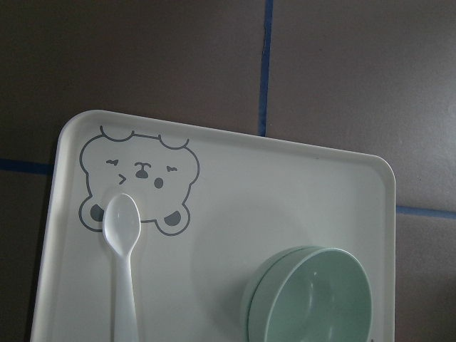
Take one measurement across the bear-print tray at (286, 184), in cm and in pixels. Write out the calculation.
Real size ≈ 38.9 cm
Edge pixels: (46, 226), (394, 228)
Apparent size = √((394 − 46)² + (228 − 226)²) = 348 px
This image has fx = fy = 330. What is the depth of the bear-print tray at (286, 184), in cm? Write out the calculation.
Depth = focal length × real size ÷ apparent size = 330 × 38.9 ÷ 348 = 36.9 cm
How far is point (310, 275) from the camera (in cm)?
34.2
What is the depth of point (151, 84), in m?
0.33
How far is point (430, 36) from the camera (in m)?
0.48
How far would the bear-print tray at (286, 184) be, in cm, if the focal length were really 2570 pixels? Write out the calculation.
Depth = focal length × real size ÷ apparent size = 2570 × 38.9 ÷ 348 = 287.3 cm
